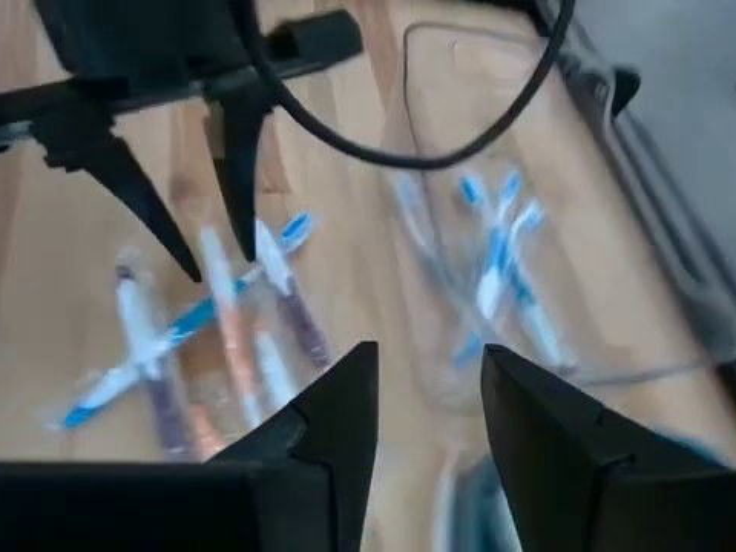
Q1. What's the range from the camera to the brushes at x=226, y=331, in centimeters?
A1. Maybe 30 cm.

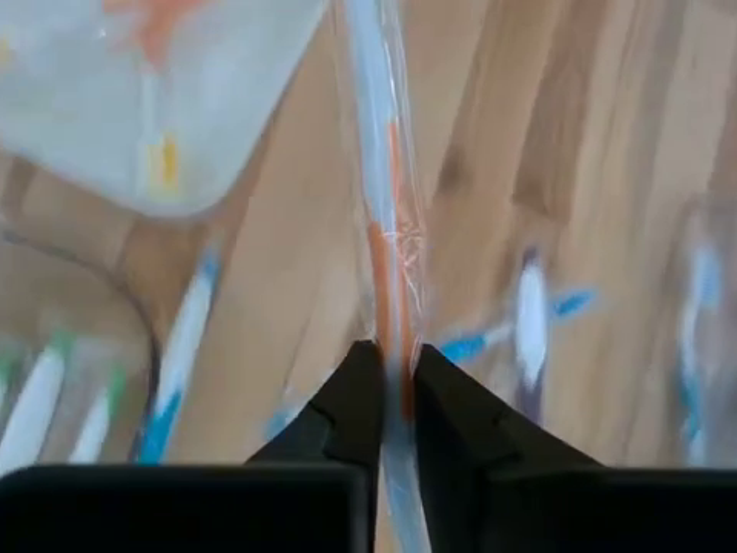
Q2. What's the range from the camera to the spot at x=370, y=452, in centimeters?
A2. Maybe 6 cm.

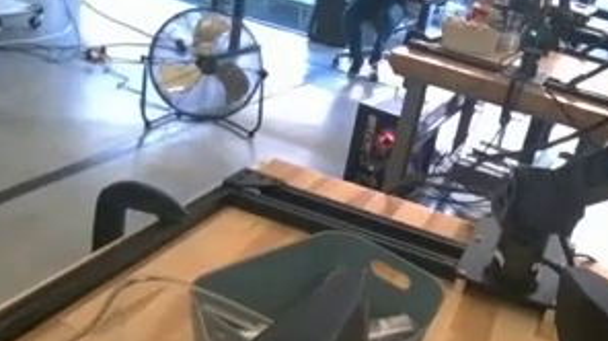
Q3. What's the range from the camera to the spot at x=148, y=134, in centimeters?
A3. Maybe 347 cm.

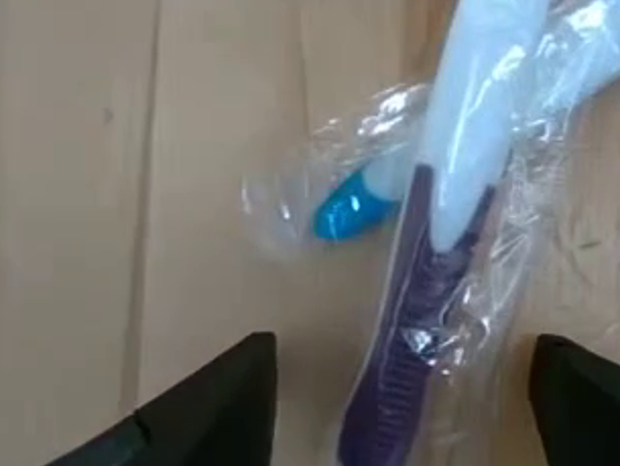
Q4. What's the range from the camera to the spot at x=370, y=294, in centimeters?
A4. Maybe 11 cm.

